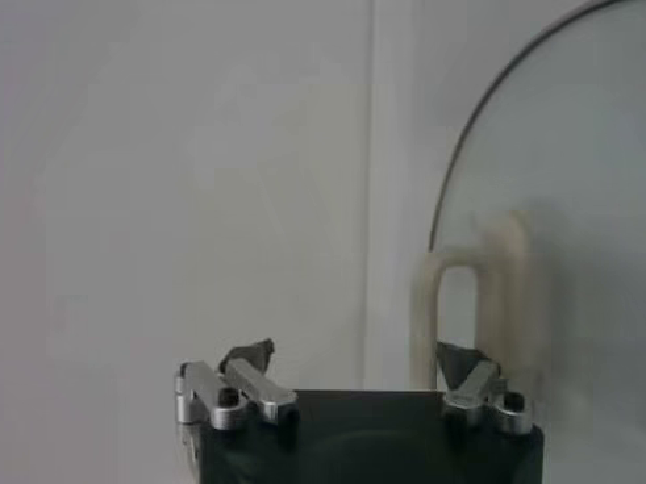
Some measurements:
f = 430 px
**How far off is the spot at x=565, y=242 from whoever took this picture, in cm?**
22.9 centimetres.

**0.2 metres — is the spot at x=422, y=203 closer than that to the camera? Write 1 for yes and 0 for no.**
0

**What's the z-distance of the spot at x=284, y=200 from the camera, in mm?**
531 millimetres.

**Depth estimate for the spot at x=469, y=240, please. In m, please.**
0.288 metres.

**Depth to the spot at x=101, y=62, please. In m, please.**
0.488 metres.

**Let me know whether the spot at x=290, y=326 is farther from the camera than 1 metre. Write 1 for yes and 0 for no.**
0

